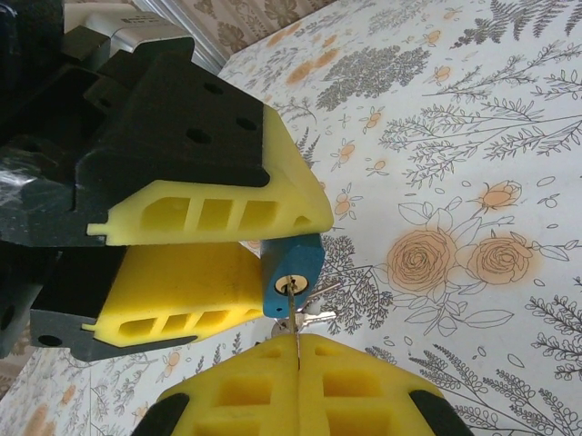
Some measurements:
camera range to the point at (557, 365) - 13.9 cm
the key @ (292, 309) camera range - 11.7 cm
farther of the point at (123, 194) and the point at (527, 380) - the point at (527, 380)
range to the point at (85, 388) - 35.1 cm
depth reading for the point at (135, 183) - 6.9 cm
the point at (509, 34) camera depth - 25.6 cm
